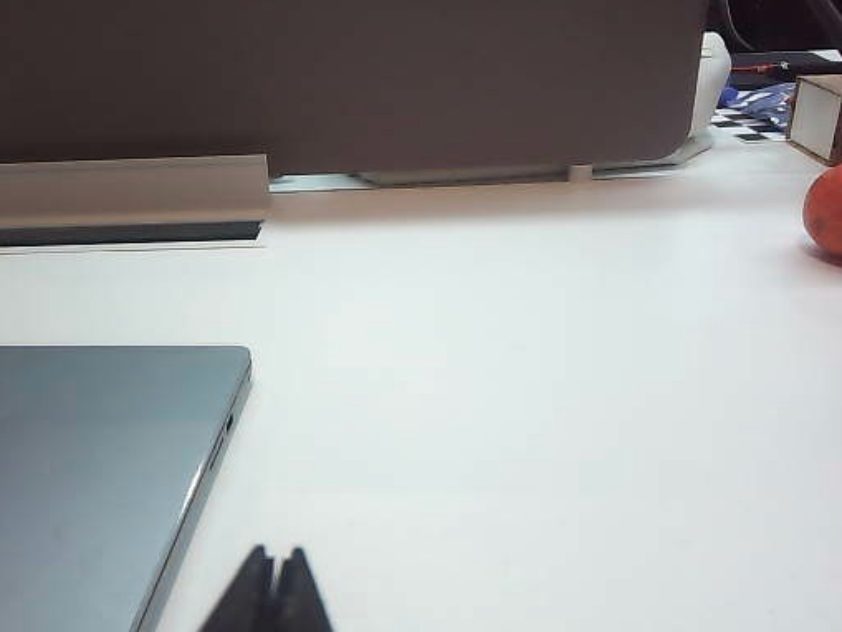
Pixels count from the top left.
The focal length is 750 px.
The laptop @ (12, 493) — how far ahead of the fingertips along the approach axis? about 18.2 centimeters
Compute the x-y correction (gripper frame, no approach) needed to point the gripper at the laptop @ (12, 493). left by 15.1 centimeters, down by 18.3 centimeters
